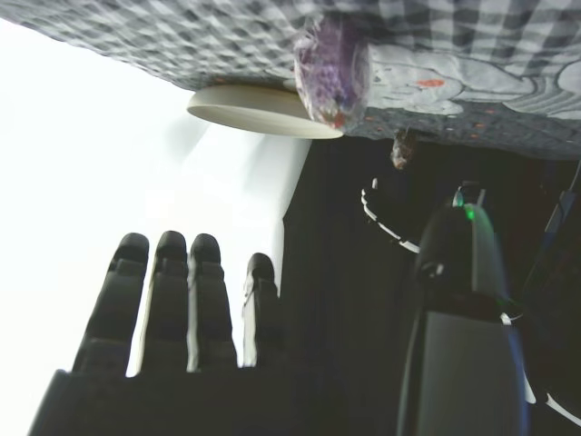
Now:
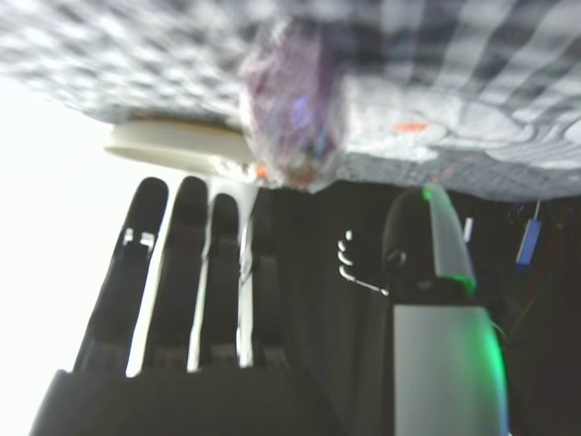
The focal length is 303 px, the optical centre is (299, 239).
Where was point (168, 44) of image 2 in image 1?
[249, 29]
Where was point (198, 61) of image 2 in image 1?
[267, 39]
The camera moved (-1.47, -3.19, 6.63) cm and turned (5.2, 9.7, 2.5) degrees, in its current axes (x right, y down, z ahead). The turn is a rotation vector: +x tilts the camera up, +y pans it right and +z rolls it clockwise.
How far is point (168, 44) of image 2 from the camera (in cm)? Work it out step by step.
Match in image 1: (249, 29)
Lens distortion: small
With the camera's turn undone = (249, 29) rotated by (-5.2, -9.7, -2.5) degrees = (190, 63)
Shift in x = 190 - 168 = 22 px
Pixels from centre = 190 - 299 = -109 px
Depth = (focal length * move right - pixels from centre * move ahead) / shift = (303 * (-1.47) - (-109) * 6.63) / 22 = (-445.41 - (-722.67)) / 22 = 277.26 / 22 = 12.6 cm
